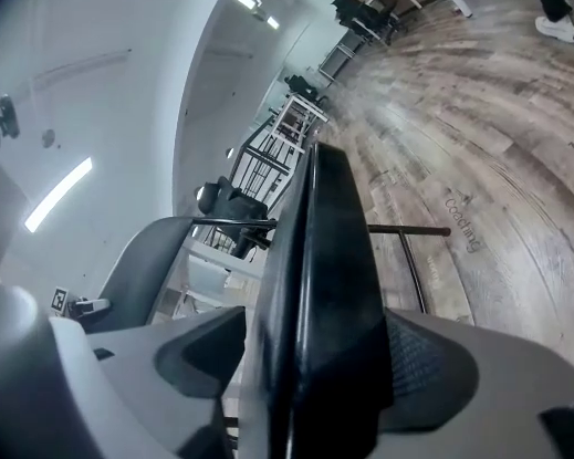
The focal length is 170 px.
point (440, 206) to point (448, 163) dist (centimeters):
19.2
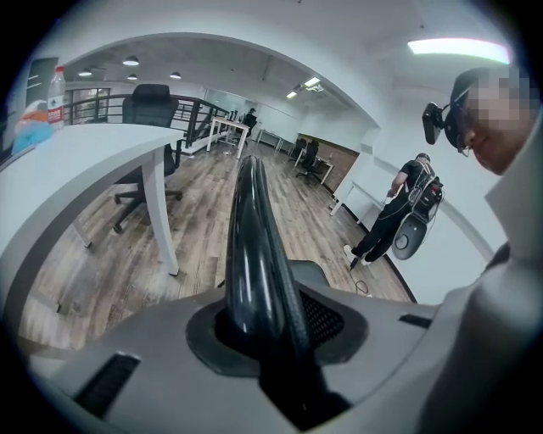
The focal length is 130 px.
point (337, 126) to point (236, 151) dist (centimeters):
367.4
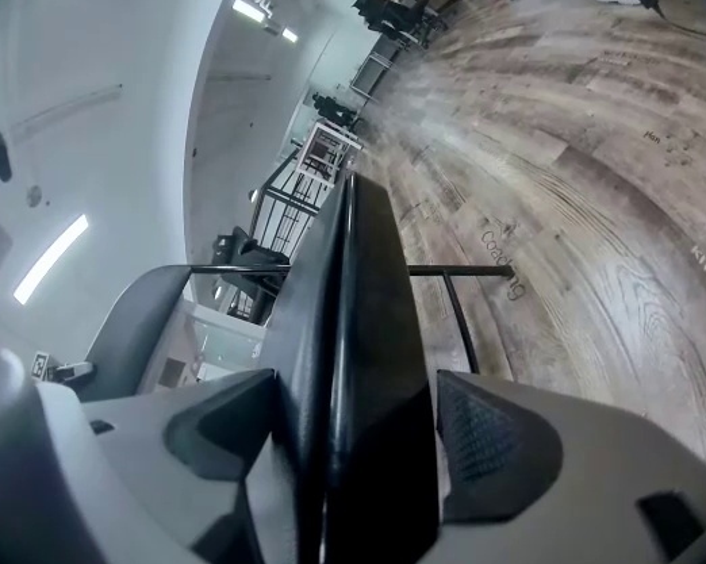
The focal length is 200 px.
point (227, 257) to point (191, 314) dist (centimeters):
120.3
